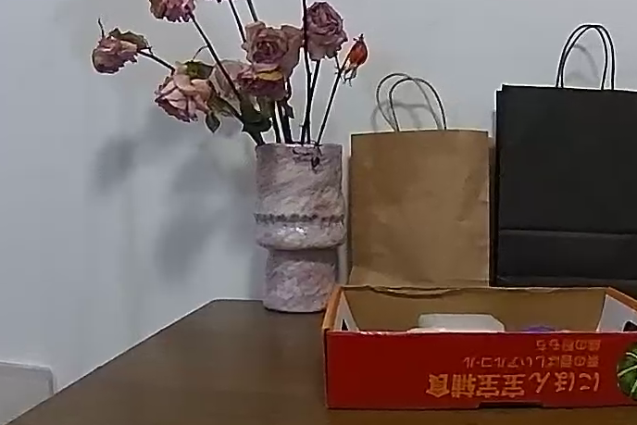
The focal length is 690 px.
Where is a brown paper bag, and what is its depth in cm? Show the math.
Pixel: (420, 184)
Edges: (348, 181), (489, 181)
Size in the image = 489 - 348 = 141 px
True size ≈ 20.9 cm
Distance = focal length * true size / size in the image = 690 * 20.9 / 141 = 102.3 cm
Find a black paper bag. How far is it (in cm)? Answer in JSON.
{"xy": [584, 163], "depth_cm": 89.8}
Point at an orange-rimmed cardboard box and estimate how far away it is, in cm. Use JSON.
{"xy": [574, 347], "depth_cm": 57.5}
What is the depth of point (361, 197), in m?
1.024
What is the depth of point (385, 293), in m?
0.807
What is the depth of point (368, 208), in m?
1.017
